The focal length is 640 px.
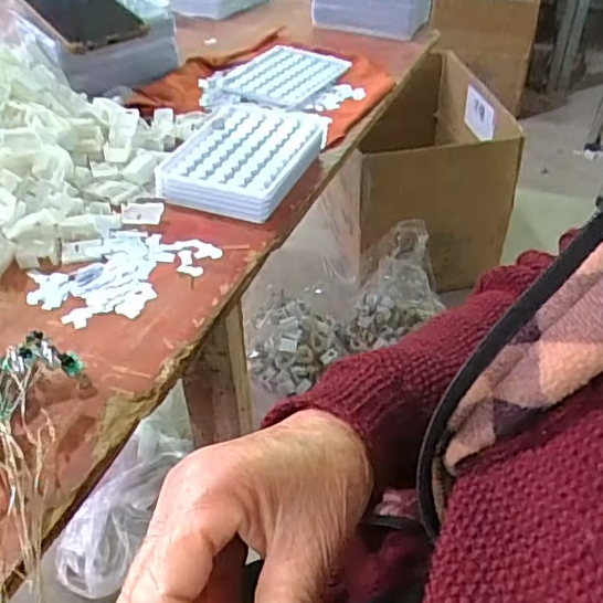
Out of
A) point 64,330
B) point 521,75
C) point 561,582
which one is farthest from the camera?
point 521,75

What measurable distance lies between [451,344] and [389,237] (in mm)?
679

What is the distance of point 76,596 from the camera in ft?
2.662

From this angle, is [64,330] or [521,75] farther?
[521,75]

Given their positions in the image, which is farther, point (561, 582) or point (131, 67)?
point (131, 67)

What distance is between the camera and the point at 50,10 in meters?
0.759

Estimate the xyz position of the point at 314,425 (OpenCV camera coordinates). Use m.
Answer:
(0.005, 0.052, 0.269)

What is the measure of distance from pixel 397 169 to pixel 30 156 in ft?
2.215

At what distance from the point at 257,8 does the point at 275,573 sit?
0.859 meters

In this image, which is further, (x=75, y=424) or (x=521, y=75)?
(x=521, y=75)

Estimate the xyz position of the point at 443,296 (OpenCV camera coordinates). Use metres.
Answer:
(0.269, -0.009, 1.223)

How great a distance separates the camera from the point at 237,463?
0.776 ft

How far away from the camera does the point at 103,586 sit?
2.647ft

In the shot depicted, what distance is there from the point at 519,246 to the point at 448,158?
61.7 cm

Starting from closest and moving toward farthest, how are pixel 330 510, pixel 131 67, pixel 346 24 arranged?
pixel 330 510 → pixel 131 67 → pixel 346 24

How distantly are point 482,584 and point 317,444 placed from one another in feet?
0.275

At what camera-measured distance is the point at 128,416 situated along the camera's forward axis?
34.2 cm

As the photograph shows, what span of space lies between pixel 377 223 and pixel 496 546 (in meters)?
0.923

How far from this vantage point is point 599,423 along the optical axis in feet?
0.616

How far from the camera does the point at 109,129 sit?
1.785 ft

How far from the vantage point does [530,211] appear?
5.232 feet

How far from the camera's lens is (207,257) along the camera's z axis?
447 millimetres

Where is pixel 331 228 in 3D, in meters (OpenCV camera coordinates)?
(0.064, -0.154, 1.348)
